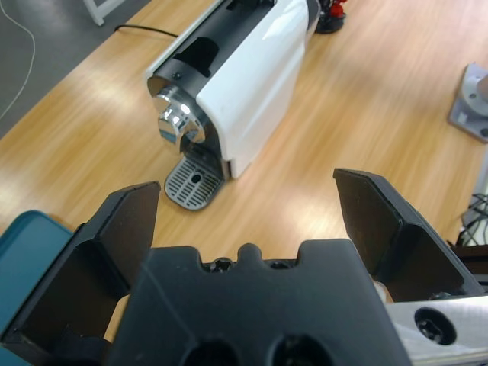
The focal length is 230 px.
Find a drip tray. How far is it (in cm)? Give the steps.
Pixel: (192, 186)
Endpoints: (170, 173), (212, 198)
Size in the image = √((212 − 170)² + (198 − 173)²) = 49 px
Physical size ≈ 8.1 cm
Distance = focal length × physical size / size in the image = 230 × 8.1 / 49 = 38.0 cm
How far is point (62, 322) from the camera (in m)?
0.063
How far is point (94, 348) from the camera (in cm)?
5.9
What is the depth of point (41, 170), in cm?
38.9
